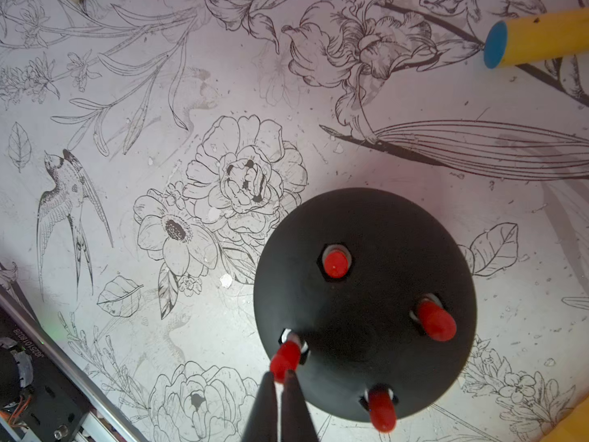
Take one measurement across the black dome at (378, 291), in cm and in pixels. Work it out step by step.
True size ~ 8.2 cm
Opposite edges: (307, 356), (447, 231)
Size in the image = sqrt((447 - 307)**2 + (356 - 231)**2) = 188 px
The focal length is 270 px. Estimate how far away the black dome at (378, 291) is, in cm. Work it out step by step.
Depth = focal length * true size / size in the image = 270 * 8.2 / 188 = 11.8 cm
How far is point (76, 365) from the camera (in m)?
0.299
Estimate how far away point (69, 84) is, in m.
0.277
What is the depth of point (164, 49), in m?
0.250
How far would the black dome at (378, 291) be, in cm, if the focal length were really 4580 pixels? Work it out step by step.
Depth = focal length * true size / size in the image = 4580 * 8.2 / 188 = 199.8 cm
